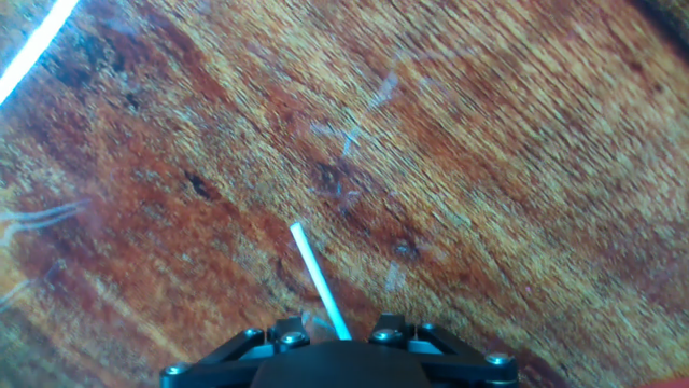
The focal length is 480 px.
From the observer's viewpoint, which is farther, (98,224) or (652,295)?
(98,224)

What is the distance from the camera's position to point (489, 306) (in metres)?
0.264

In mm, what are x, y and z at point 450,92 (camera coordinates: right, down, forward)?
(51, -48, 241)

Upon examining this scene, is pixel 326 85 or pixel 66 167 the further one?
pixel 66 167

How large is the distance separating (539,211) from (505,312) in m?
0.058

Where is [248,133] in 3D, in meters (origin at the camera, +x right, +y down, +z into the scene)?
(-0.053, -0.030, 0.257)

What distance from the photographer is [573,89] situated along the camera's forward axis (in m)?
0.234

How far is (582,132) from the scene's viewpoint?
9.38 inches

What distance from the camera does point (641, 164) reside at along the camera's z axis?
0.783 feet

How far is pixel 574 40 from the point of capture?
0.229 meters

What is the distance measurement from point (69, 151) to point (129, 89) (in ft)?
0.170

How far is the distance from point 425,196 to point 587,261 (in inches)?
3.52

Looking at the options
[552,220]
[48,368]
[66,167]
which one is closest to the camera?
[552,220]

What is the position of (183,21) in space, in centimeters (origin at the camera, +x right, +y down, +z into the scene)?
(-8.3, -8.5, 24.7)

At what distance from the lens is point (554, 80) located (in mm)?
234

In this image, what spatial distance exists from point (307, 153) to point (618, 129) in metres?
0.154

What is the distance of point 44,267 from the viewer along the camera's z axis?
0.949 feet

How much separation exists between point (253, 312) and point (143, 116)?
0.407 ft

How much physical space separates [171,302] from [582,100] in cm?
24.7

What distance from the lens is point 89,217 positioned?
278 millimetres

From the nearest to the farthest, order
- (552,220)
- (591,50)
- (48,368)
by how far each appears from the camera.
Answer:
(591,50) < (552,220) < (48,368)

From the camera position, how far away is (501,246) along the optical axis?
0.256 metres
